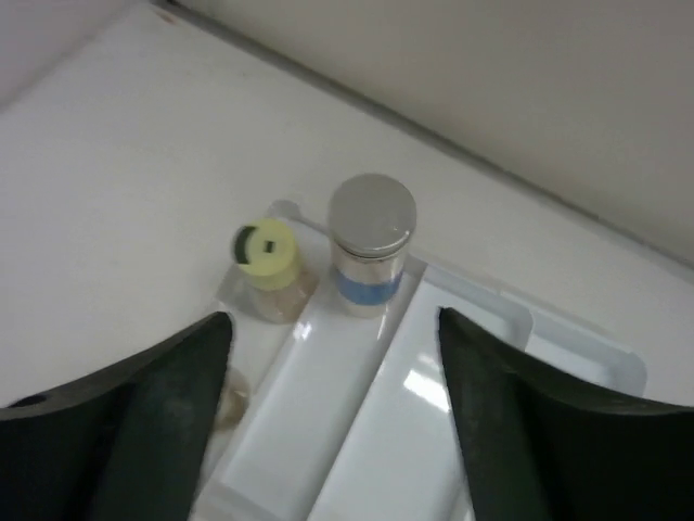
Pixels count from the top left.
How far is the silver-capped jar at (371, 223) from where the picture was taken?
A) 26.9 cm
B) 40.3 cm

A

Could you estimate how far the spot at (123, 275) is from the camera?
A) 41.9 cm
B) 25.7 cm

A

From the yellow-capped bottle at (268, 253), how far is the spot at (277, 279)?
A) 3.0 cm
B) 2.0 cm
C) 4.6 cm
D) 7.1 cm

B

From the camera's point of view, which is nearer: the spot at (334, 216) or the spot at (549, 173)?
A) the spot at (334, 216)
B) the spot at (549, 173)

A

